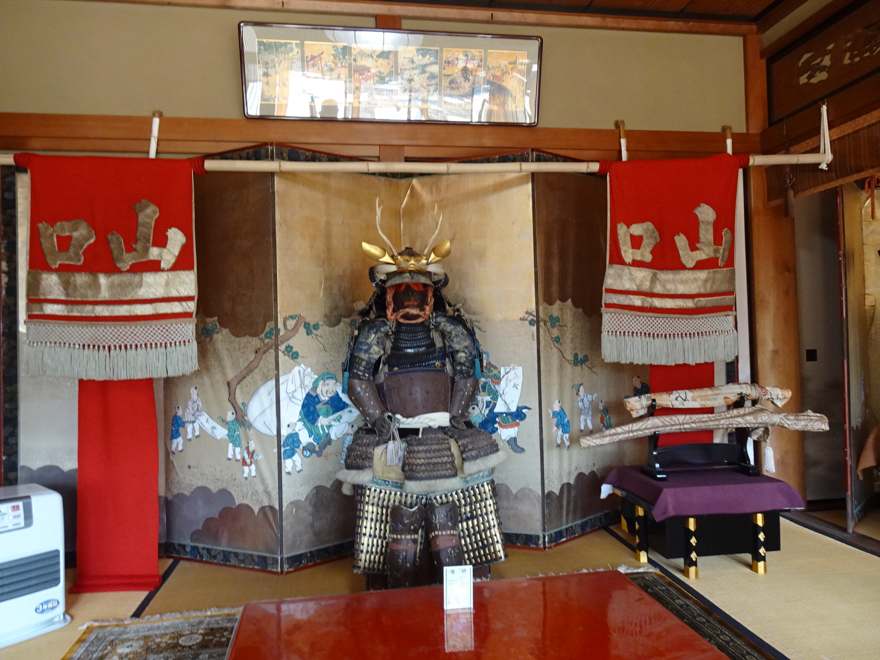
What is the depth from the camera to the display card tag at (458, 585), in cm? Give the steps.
Opposite edges: (458, 565), (459, 609)
True size across the line of sight ≈ 9.9 cm
Size in pixels = √((459 - 458)² + (609 - 565)²) = 44 px
Focal length ≈ 610 px
Depth = focal length · true size / size in pixels = 610 · 9.9 / 44 = 137.2 cm
